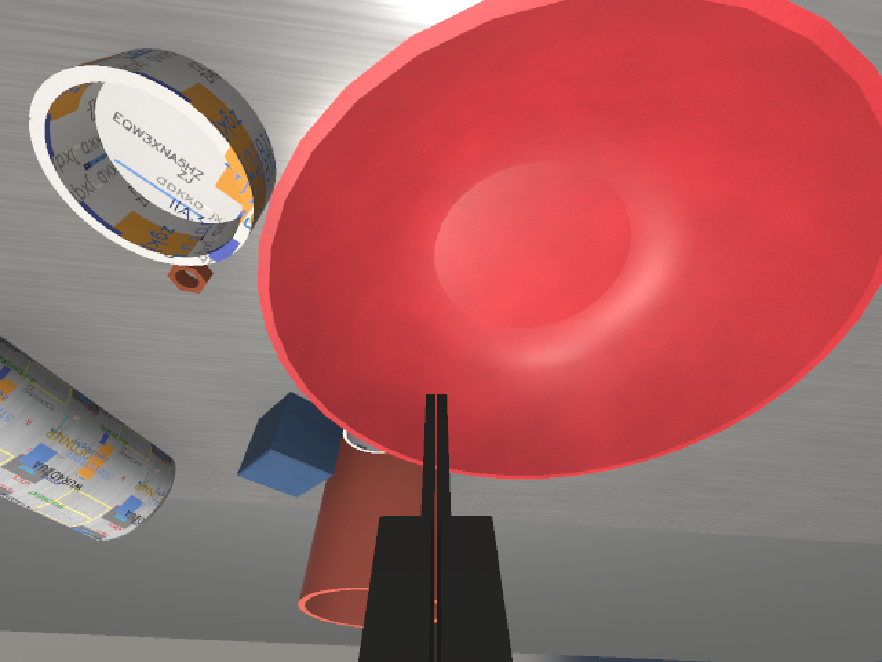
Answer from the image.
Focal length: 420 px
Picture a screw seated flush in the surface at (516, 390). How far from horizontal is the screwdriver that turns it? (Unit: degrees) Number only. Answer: 46
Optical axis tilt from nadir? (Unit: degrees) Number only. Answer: 43
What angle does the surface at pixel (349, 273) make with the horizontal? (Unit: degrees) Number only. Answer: 49
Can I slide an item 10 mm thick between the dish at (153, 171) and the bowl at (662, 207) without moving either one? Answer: Yes
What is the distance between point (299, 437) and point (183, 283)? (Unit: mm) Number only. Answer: 91
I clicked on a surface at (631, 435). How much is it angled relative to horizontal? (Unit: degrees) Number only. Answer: 64
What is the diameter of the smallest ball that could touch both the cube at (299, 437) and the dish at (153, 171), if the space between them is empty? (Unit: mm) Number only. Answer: 96
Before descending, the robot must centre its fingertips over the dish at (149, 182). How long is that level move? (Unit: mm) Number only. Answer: 124
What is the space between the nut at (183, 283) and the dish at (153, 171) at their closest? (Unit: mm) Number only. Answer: 16
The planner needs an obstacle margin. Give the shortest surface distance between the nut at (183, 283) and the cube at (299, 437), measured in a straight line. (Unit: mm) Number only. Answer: 73
